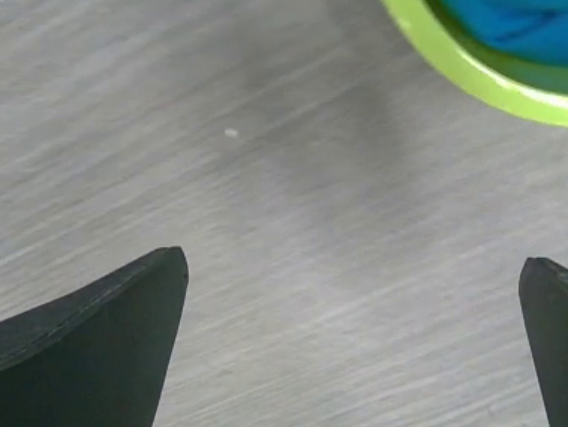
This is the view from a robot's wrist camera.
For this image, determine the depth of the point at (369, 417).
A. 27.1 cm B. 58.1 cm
A.
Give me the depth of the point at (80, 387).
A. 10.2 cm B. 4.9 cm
A.
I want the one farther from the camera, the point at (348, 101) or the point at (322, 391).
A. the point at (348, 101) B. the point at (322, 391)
B.
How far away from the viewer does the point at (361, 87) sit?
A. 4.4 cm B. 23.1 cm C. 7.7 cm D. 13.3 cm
B.
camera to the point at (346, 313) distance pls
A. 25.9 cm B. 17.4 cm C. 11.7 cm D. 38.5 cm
A.
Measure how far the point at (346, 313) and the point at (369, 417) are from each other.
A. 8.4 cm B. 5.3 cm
B.
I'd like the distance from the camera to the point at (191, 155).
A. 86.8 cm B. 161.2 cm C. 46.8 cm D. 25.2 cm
D.
